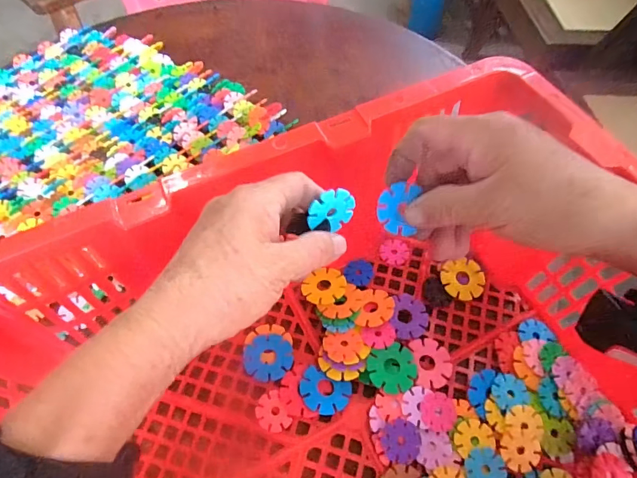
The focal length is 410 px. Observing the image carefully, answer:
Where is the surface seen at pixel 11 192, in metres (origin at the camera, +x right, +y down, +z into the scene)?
(-0.348, -0.052, 0.463)

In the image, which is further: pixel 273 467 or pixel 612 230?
pixel 273 467

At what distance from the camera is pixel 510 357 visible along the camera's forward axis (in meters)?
0.359

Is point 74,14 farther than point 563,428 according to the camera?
Yes

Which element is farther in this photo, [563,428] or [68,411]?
[563,428]

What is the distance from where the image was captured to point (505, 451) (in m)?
0.322

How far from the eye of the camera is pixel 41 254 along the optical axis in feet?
0.887

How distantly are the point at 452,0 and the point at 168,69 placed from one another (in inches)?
54.83

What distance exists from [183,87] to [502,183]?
0.482 m

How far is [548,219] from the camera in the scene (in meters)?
0.194

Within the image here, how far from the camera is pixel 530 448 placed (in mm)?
322

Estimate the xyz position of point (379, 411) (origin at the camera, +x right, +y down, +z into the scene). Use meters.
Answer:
(0.050, 0.143, 0.337)

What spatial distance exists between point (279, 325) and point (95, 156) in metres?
0.312

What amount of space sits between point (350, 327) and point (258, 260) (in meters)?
0.193

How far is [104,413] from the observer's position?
16.1 cm

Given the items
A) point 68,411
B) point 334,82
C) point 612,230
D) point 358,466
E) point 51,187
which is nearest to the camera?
point 68,411

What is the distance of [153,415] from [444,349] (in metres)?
0.260

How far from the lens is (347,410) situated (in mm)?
343

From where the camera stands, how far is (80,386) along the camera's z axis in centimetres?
16.1

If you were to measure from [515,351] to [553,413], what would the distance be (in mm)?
54

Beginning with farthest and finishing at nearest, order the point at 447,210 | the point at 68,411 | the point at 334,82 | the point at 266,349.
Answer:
the point at 334,82 > the point at 266,349 > the point at 447,210 > the point at 68,411

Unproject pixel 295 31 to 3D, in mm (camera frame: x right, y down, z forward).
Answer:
(-37, -330, 649)

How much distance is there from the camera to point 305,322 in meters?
0.388
